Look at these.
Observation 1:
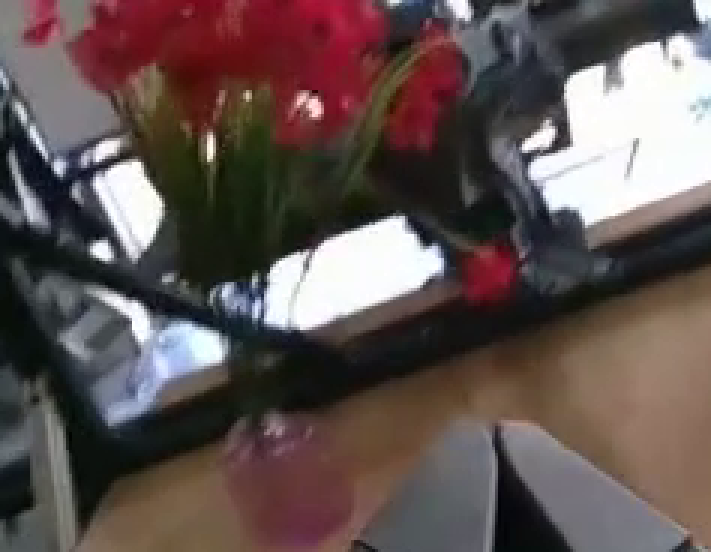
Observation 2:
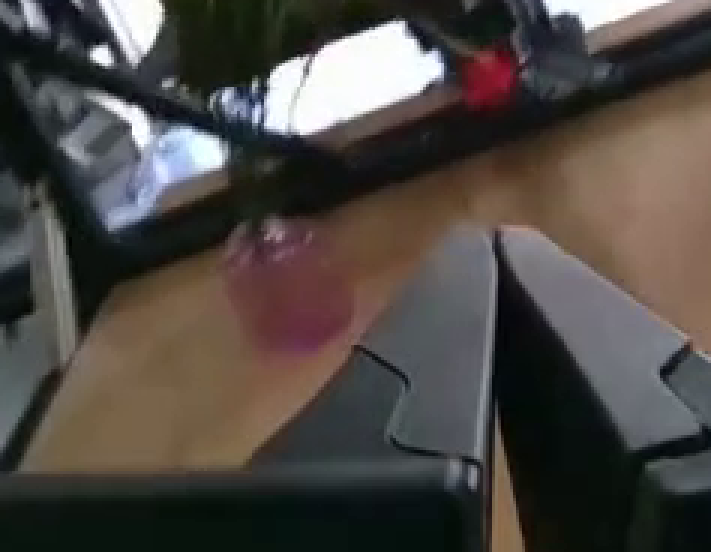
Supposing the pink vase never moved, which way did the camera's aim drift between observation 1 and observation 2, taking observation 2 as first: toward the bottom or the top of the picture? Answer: The top.
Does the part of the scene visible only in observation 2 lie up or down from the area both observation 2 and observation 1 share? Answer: Down.
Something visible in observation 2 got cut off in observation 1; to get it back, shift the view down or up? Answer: Down.
